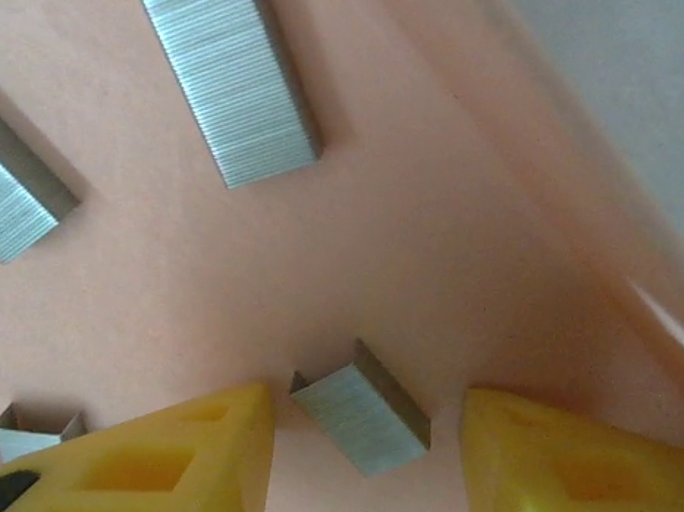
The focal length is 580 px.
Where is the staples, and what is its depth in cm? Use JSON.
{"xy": [360, 417], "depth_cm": 8.7}
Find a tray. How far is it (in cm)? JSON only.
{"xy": [511, 251], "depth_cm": 7.7}
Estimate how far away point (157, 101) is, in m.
0.073
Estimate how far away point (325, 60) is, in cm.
6.9
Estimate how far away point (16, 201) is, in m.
0.076
